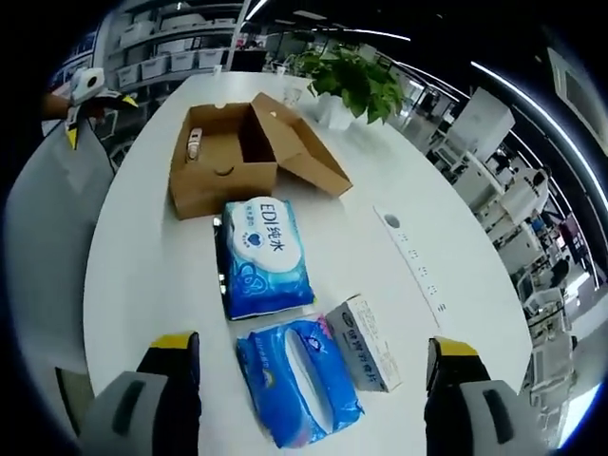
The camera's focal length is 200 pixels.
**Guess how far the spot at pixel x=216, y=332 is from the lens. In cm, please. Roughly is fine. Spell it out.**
twenty centimetres

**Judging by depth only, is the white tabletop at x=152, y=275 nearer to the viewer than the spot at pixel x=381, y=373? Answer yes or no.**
no

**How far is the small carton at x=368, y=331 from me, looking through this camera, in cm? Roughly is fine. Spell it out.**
nineteen centimetres

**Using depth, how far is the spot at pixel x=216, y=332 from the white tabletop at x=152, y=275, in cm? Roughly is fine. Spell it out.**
twelve centimetres

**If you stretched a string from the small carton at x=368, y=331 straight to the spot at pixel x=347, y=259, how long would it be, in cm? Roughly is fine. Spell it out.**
fourteen centimetres

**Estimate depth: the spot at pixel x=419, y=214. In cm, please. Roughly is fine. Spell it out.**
forty-eight centimetres

